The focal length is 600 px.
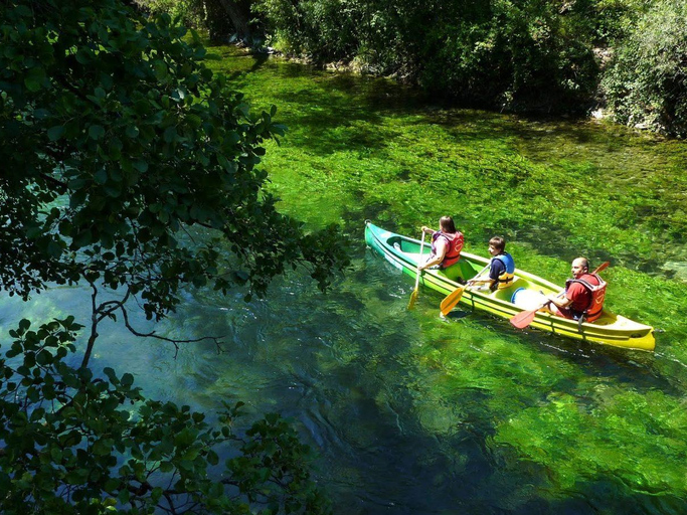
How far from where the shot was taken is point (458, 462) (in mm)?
5877

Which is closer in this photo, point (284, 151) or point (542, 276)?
point (542, 276)

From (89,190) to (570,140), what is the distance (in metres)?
14.4

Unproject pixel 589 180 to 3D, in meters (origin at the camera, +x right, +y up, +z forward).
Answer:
(5.21, 1.63, 12.58)

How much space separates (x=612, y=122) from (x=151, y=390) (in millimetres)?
14301

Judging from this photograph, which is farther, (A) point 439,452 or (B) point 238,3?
(B) point 238,3

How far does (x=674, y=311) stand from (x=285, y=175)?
794cm

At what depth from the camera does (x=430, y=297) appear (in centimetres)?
878

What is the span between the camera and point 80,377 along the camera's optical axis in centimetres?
276

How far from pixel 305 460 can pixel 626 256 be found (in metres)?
8.21

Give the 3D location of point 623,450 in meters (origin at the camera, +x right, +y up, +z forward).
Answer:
(2.78, -1.91, 5.91)

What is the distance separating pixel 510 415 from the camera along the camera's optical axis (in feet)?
21.1

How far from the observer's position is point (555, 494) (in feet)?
17.9

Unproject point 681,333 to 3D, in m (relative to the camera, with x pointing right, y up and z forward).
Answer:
(4.33, -0.97, 7.60)

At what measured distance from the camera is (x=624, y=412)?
21.0 ft

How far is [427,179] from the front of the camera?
12.8m

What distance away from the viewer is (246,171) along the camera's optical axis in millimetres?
3368

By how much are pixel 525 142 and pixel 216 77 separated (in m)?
13.0

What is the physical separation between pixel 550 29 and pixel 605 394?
12.9m

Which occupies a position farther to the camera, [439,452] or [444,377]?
[444,377]

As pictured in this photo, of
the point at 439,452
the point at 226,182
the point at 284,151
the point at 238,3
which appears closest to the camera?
the point at 226,182

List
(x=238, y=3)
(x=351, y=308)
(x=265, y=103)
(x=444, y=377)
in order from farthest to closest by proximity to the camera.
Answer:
(x=238, y=3) > (x=265, y=103) > (x=351, y=308) > (x=444, y=377)

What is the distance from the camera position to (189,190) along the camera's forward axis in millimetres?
2954
